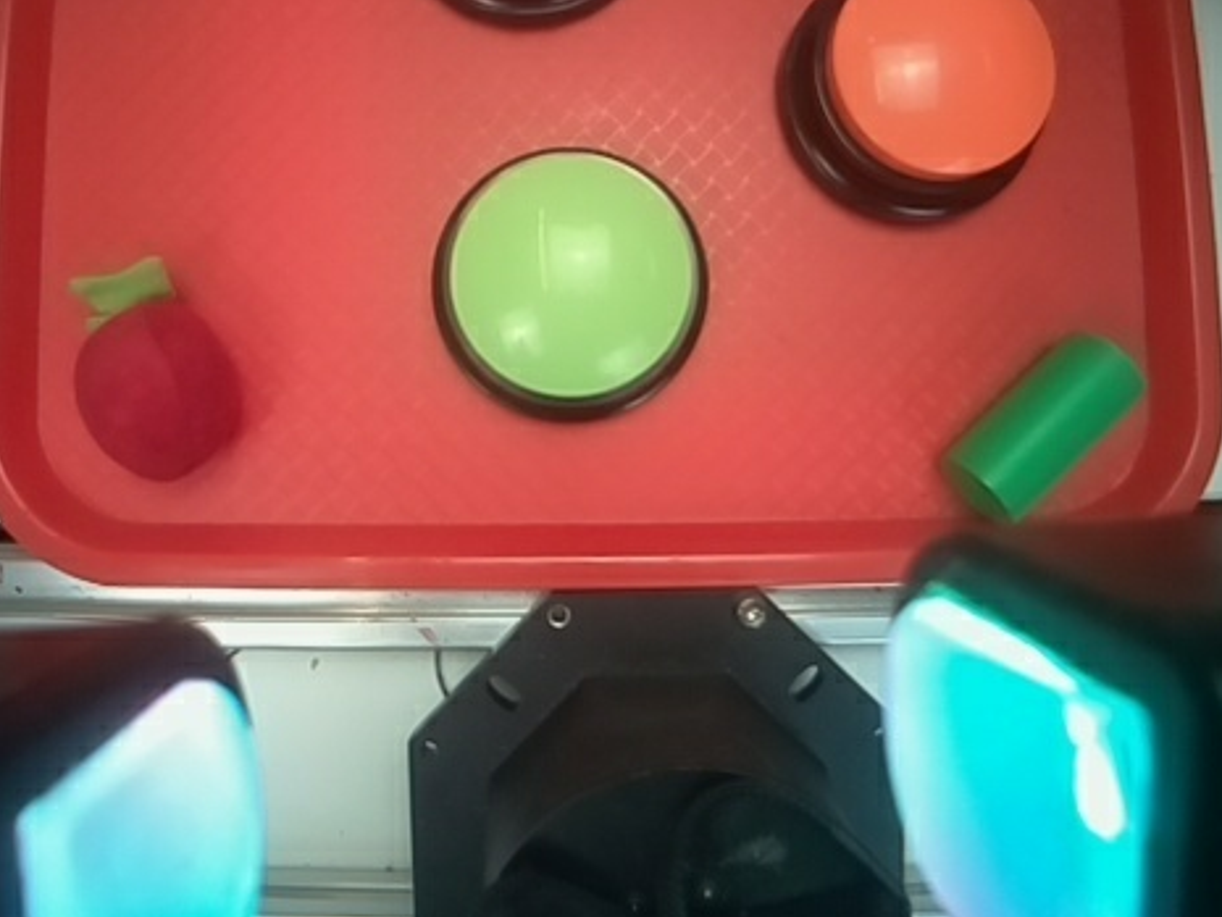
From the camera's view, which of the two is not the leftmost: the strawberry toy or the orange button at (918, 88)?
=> the orange button
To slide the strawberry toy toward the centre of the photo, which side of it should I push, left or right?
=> left
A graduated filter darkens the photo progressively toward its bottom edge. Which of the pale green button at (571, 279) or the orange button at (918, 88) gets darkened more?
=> the pale green button
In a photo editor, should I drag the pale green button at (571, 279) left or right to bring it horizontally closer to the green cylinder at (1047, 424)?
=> right
